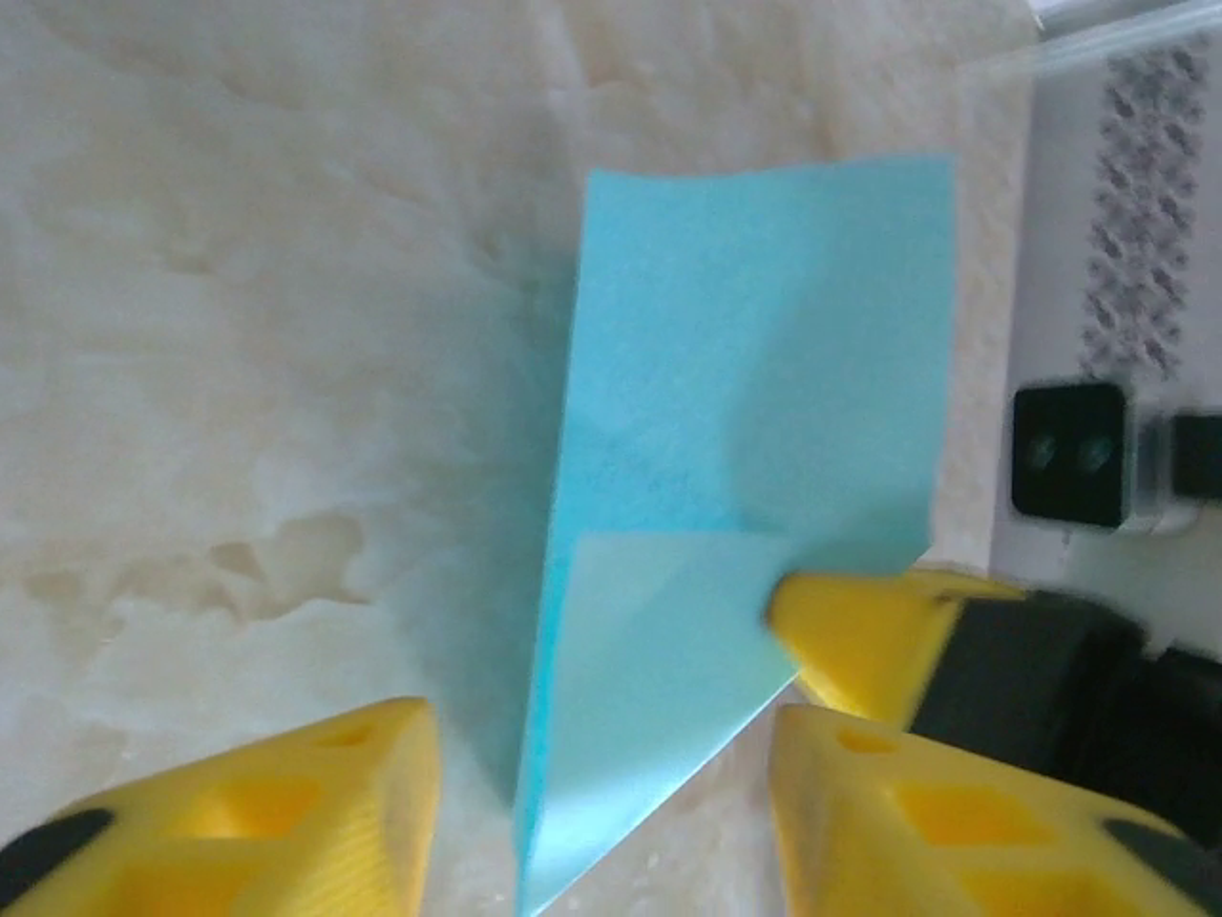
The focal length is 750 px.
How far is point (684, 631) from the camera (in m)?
0.173
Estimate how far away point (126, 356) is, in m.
0.163
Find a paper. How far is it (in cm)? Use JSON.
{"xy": [760, 352], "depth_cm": 19.0}
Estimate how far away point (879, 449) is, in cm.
18.5
